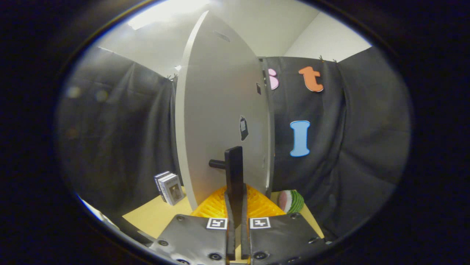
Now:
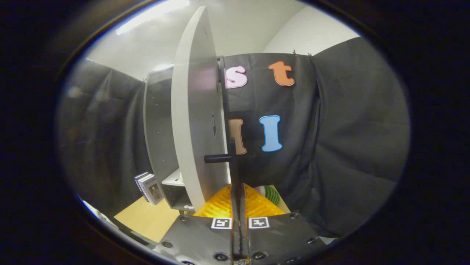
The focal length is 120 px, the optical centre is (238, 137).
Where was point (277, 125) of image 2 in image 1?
[306, 130]
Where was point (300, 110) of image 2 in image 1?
[328, 117]
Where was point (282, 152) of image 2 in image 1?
[308, 158]
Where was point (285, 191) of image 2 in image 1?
[306, 196]
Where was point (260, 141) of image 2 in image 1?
[289, 146]
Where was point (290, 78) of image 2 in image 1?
[319, 84]
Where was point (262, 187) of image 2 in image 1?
[288, 192]
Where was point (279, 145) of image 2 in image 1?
[307, 151]
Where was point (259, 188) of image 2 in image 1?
[285, 192]
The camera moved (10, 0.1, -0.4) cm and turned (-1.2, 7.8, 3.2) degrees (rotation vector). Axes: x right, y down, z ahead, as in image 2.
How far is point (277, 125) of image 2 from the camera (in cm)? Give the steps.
Same point in image 1: (306, 130)
Lens distortion: too large to triangulate
Estimated depth ≈ 82.7 cm
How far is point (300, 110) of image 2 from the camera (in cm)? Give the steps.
Same point in image 1: (328, 117)
Lens distortion: too large to triangulate
Estimated depth ≈ 76.6 cm
